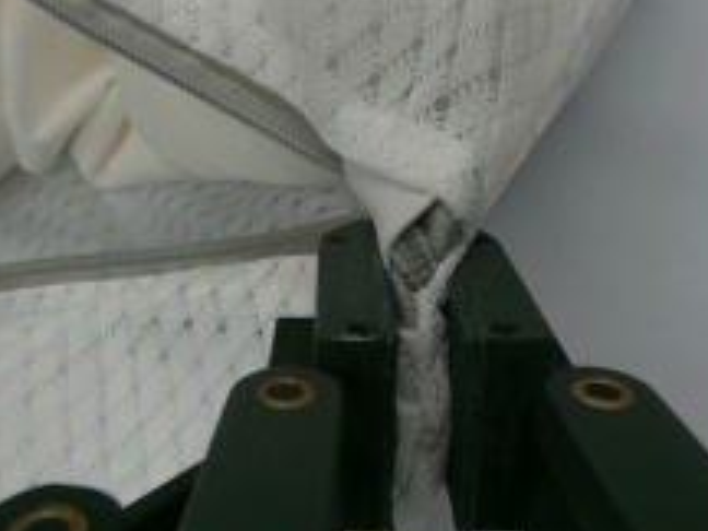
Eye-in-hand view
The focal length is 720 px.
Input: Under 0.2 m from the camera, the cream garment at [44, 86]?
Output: yep
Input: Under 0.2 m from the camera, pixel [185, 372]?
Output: yep
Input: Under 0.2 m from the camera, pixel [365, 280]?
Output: yep
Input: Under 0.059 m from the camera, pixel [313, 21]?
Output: nope
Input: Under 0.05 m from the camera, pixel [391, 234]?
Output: nope
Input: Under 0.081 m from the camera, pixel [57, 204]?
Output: nope
